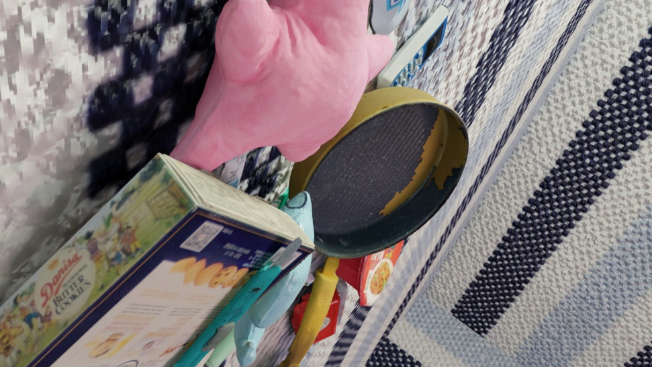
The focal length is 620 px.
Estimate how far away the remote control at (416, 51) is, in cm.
68.4
